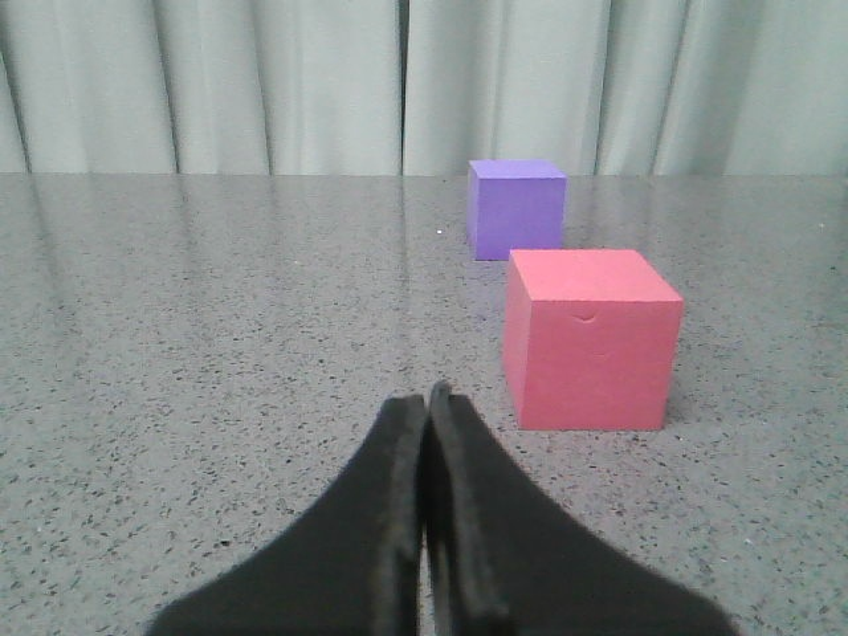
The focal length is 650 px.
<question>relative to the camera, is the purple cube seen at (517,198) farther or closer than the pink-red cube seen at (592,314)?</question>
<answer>Farther.</answer>
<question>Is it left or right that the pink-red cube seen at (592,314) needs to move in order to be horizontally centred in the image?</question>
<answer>Left.</answer>
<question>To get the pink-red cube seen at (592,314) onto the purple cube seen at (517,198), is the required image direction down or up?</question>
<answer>Up.</answer>
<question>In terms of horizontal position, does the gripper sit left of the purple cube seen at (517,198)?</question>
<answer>Yes.</answer>
